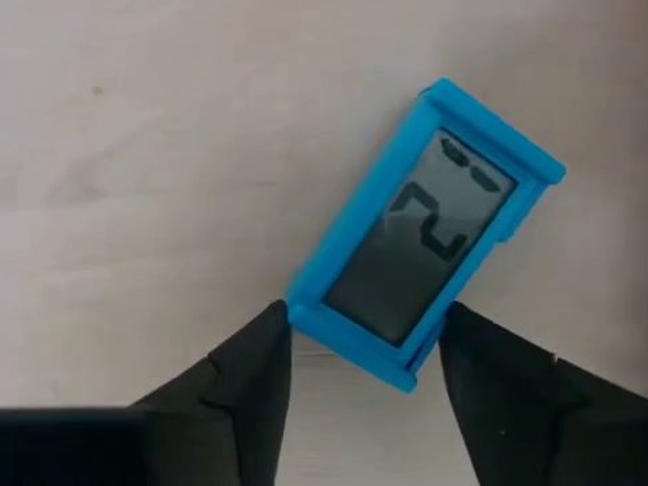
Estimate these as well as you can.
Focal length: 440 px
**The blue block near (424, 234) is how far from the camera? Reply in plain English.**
The camera is 3.9 inches from the blue block near (424, 234).

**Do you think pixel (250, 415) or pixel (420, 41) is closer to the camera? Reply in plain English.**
Pixel (250, 415) is in front.

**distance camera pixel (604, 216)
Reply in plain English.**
Roughly 4.6 inches from the viewpoint.

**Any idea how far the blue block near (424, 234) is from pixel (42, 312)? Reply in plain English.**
Estimated: 3.7 inches.

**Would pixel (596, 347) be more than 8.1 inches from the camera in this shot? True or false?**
false

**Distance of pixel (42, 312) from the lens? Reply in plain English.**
About 4.2 inches from the camera.

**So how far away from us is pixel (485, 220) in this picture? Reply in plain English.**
Looks like 3.9 inches.

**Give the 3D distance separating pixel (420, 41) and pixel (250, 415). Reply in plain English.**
Looks like 3.6 inches.

